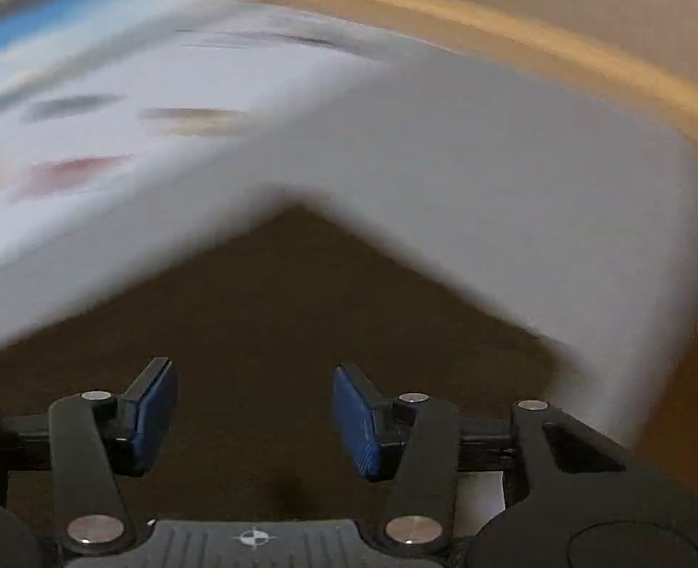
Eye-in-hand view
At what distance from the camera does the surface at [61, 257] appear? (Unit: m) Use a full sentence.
The estimated depth of the surface at [61, 257] from the camera is 0.347 m.

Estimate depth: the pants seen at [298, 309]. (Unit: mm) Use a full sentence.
The pants seen at [298, 309] sits 308 mm from the camera.

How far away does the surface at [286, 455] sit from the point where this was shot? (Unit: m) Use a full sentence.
The estimated depth of the surface at [286, 455] from the camera is 0.242 m.

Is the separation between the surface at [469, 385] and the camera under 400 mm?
Yep.

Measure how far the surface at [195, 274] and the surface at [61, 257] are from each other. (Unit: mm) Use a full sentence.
The vector from the surface at [195, 274] to the surface at [61, 257] has a length of 109 mm.

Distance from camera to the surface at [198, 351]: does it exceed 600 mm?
Nope.

